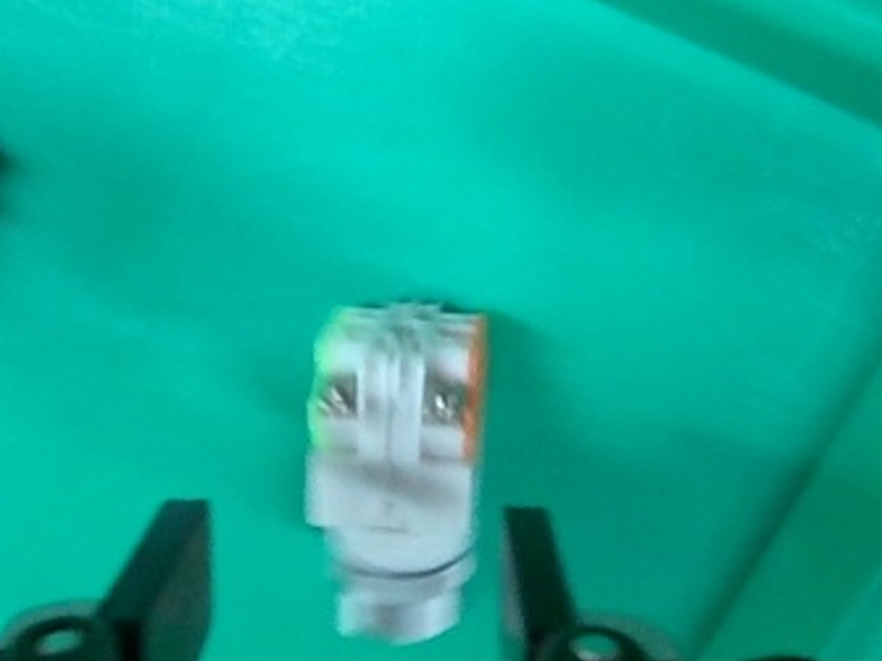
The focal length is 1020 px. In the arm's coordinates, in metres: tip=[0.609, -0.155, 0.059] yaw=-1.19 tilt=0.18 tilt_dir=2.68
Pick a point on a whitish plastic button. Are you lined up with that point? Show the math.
Whitish plastic button: at (396, 462)
Spot straight below the gripper: (384, 507)
Offset right in the picture ≈ 0.002 m
Offset up in the picture ≈ 0.009 m
Picture right, in the arm's axes = (cos(yaw), sin(yaw)) = (cos(-1.19), sin(-1.19)) = (0.372, -0.928)
Picture up, in the arm's axes = (-sin(yaw), cos(yaw)) = (0.928, 0.372)
Move = offset right × picture right + offset up × picture up = 0.002 × (0.372, -0.928) + 0.009 × (0.928, 0.372) = (0.009, 0.001) m
Goal = tip + move = (0.609, -0.155) + (0.009, 0.001) = (0.618, -0.154) m
Length of the move = √(0.009² + 0.001²) = 0.009 m
Lined up (within 0.02 m)? 0.009 < 0.02, so yes
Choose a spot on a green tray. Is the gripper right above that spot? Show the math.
Green tray: at (672, 177)
Spot straight below the gripper: (384, 507)
Offset right in the picture ≈ 0.055 m
Offset up in the picture ≈ 0.059 m
Picture right, in the arm's axes = (cos(yaw), sin(yaw)) = (cos(-1.19), sin(-1.19)) = (0.372, -0.928)
Picture up, in the arm's axes = (-sin(yaw), cos(yaw)) = (0.928, 0.372)
Move = offset right × picture right + offset up × picture up = 0.055 × (0.372, -0.928) + 0.059 × (0.928, 0.372) = (0.075, -0.029) m
Goal = tip + move = (0.609, -0.155) + (0.075, -0.029) = (0.684, -0.184) m
Length of the move = √(0.075² + (-0.029)²) = 0.080 m
Lined up (within 0.02 m)? 0.080 ≥ 0.02, so no
